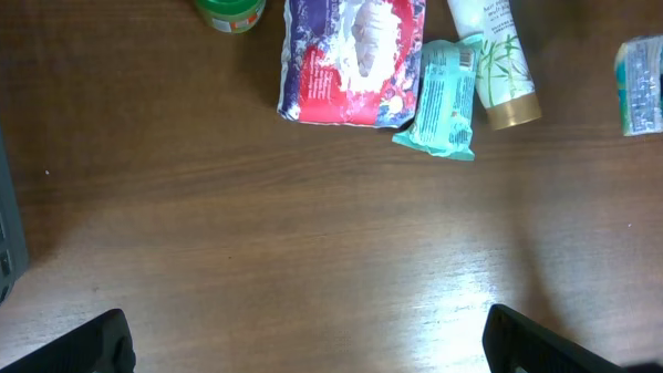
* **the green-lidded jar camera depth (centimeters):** 29
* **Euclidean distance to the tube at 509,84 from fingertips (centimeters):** 36
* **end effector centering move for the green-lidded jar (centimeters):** 6 left / 8 up
